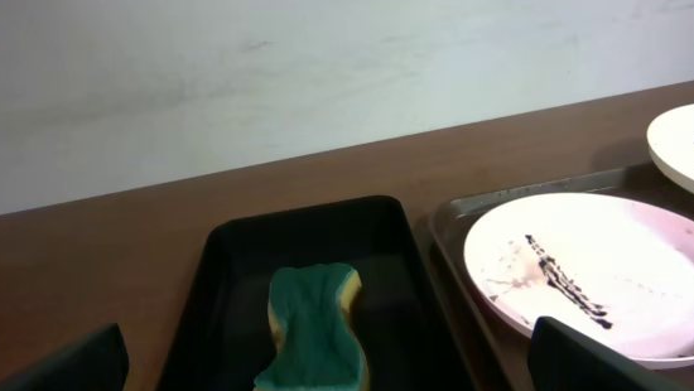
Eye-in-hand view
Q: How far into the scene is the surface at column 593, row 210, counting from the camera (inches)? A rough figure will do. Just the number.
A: 15
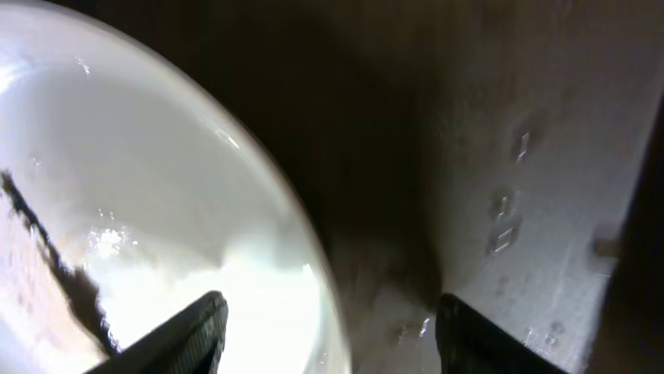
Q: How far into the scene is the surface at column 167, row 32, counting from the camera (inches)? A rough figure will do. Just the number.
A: 4
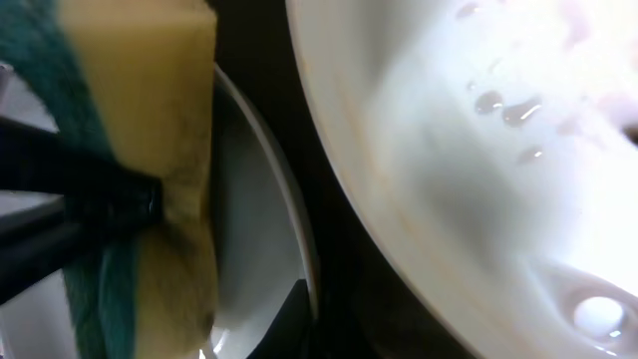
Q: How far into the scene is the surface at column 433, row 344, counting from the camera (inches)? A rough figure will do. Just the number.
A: 3
